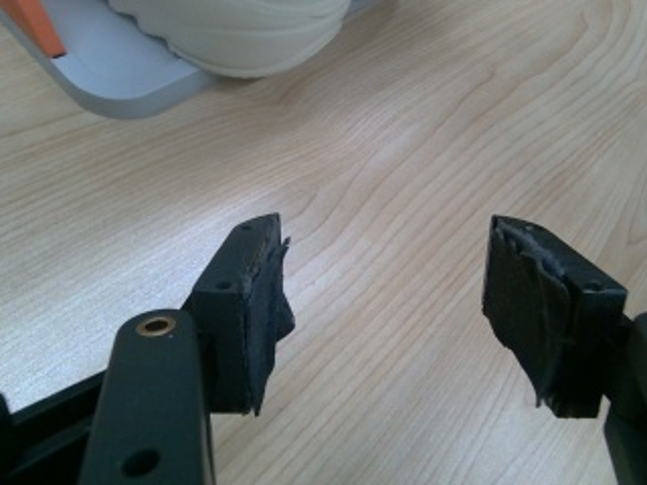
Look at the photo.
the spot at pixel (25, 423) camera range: 63 millimeters.
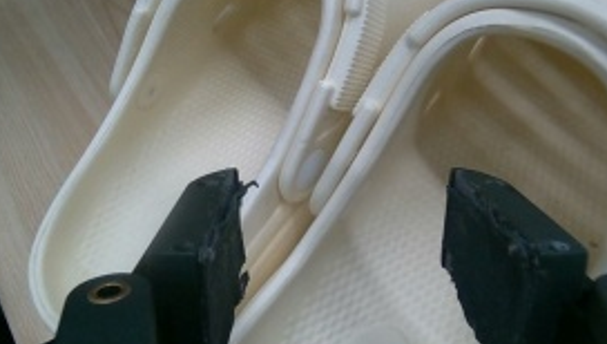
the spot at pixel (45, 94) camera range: 277 millimeters.
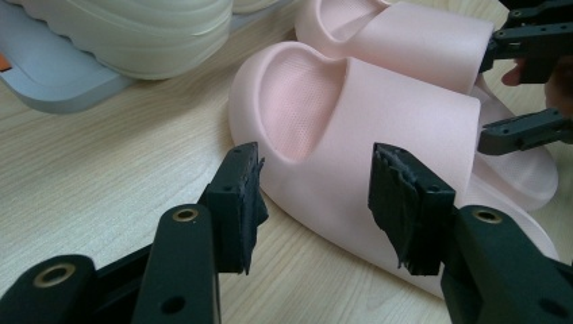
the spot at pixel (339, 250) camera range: 184 millimeters.
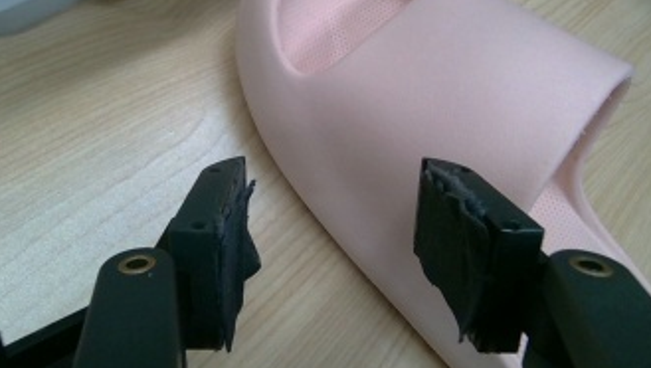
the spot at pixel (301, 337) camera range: 158 millimeters.
